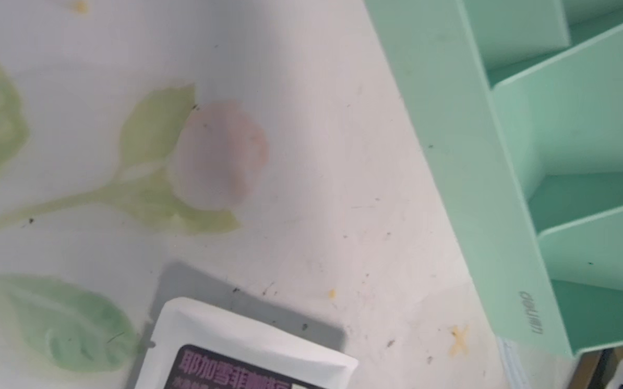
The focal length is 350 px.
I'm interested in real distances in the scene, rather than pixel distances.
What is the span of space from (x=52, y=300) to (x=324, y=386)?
12.7cm

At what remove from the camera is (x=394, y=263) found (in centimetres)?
20.3

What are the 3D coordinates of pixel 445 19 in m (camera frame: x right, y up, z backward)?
(0.057, 0.073, -0.168)

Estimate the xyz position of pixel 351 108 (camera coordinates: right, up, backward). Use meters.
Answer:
(0.018, 0.040, -0.182)

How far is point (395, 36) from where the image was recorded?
7.36 inches

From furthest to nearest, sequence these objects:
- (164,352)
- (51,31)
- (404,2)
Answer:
(404,2), (164,352), (51,31)

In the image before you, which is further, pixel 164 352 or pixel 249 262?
pixel 249 262

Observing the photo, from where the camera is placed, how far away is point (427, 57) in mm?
183

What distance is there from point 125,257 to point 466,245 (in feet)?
0.644

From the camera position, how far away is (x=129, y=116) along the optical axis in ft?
0.386

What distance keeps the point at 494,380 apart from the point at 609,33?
206 mm

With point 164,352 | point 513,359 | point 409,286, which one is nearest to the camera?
point 164,352

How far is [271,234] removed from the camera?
15.4 cm

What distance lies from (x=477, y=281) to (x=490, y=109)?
0.113 metres

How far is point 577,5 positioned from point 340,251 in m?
0.154

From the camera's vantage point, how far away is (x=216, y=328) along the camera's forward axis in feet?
0.455

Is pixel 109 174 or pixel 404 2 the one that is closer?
pixel 109 174

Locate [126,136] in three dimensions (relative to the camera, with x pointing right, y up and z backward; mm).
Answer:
(-67, 20, -117)

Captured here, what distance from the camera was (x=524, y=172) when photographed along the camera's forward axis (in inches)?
9.21

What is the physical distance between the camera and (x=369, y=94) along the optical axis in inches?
7.46

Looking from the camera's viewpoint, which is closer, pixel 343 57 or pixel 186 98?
pixel 186 98

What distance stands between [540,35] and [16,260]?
0.740 feet

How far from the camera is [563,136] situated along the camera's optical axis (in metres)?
0.226
